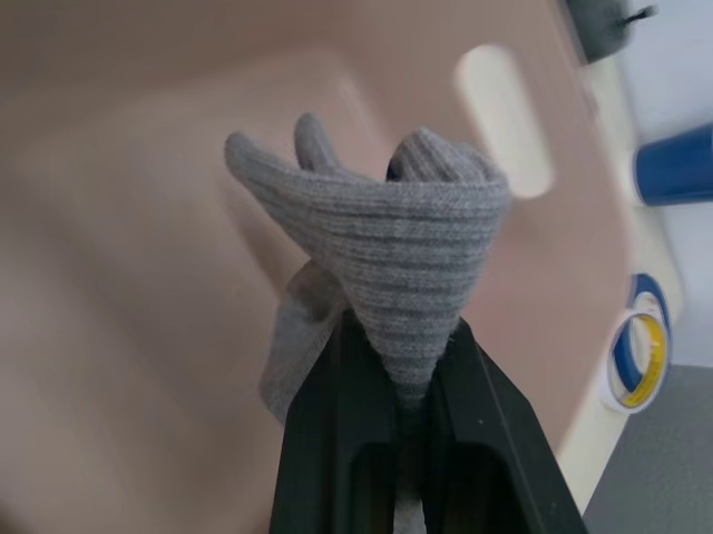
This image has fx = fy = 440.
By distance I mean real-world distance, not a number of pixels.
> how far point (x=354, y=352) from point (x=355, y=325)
about 0.006 m
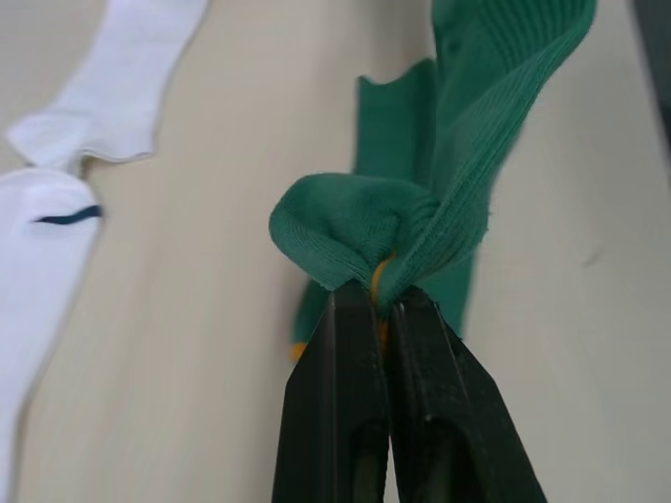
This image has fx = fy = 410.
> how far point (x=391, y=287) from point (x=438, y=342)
about 0.018 m
